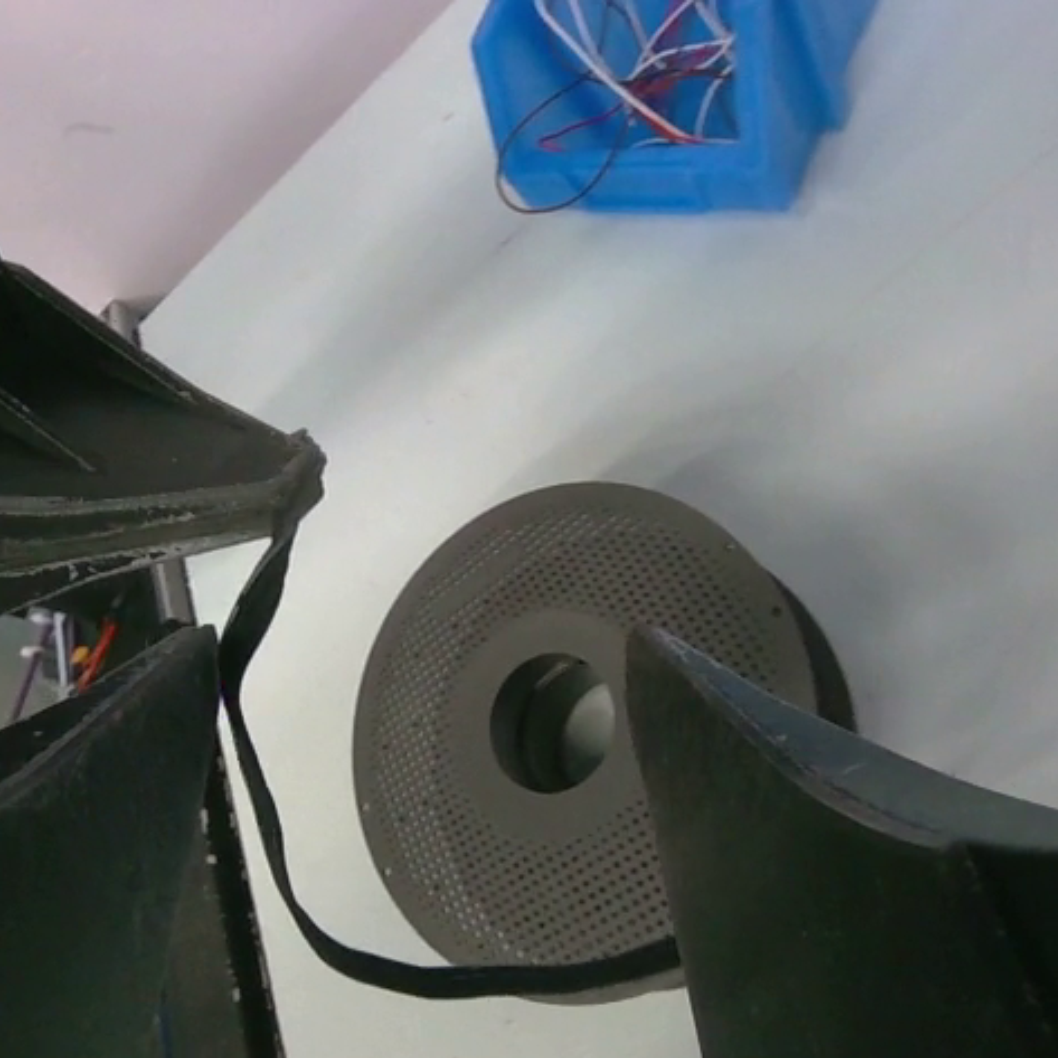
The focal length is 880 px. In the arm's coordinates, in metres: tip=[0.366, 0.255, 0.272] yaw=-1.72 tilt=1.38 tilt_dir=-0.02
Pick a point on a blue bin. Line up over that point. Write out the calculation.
Blue bin: pixel (783, 95)
Spot straight below the gripper: (797, 822)
Gap right in the picture: about 0.065 m
Gap up in the picture: about 0.289 m
Picture right, in the arm's axes = (cos(yaw), sin(yaw)) = (cos(-1.72), sin(-1.72)) = (-0.149, -0.989)
Picture up, in the arm's axes = (-sin(yaw), cos(yaw)) = (0.989, -0.149)
Move = gap right * picture right + gap up * picture up = 0.065 * (-0.149, -0.989) + 0.289 * (0.989, -0.149) = (0.276, -0.107) m
New position = tip + move = (0.366, 0.255) + (0.276, -0.107) = (0.642, 0.148) m
Distance to move = sqrt(0.276^2 + (-0.107)^2) = 0.296 m
Already lined up (within 0.02 m)? 0.296 >= 0.02, so no
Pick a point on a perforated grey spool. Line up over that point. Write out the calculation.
Perforated grey spool: pixel (511, 873)
Spot straight below the gripper: (797, 822)
Gap right in the picture: about -0.093 m
Gap up in the picture: about -0.017 m
Picture right, in the arm's axes = (cos(yaw), sin(yaw)) = (cos(-1.72), sin(-1.72)) = (-0.149, -0.989)
Picture up, in the arm's axes = (-sin(yaw), cos(yaw)) = (0.989, -0.149)
Move = gap right * picture right + gap up * picture up = -0.093 * (-0.149, -0.989) + (-0.017) * (0.989, -0.149) = (-0.003, 0.095) m
New position = tip + move = (0.366, 0.255) + (-0.003, 0.095) = (0.363, 0.350) m
Distance to move = sqrt((-0.003)^2 + 0.095^2) = 0.095 m
Already lined up (within 0.02 m)? 0.095 >= 0.02, so no
